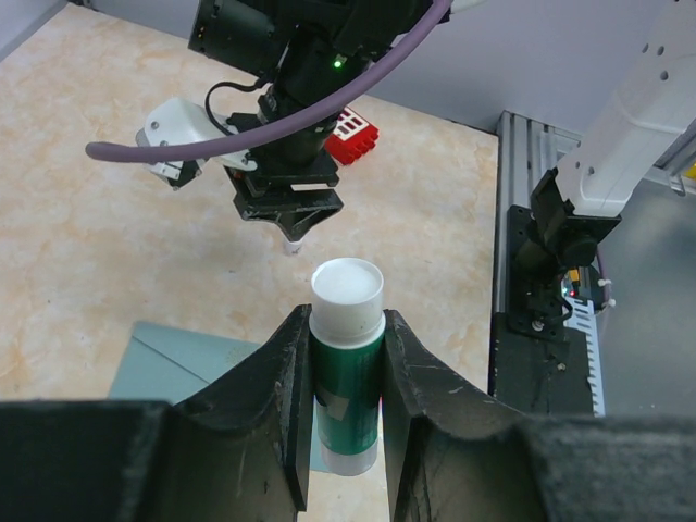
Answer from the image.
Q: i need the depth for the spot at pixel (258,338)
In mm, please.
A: 486 millimeters
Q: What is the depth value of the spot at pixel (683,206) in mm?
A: 740 millimeters
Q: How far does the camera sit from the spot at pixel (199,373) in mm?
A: 453 millimeters
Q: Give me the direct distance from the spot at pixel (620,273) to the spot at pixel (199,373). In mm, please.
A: 553 millimeters
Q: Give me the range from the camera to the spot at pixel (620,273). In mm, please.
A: 636 millimeters
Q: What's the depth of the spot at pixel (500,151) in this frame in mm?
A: 734 millimeters
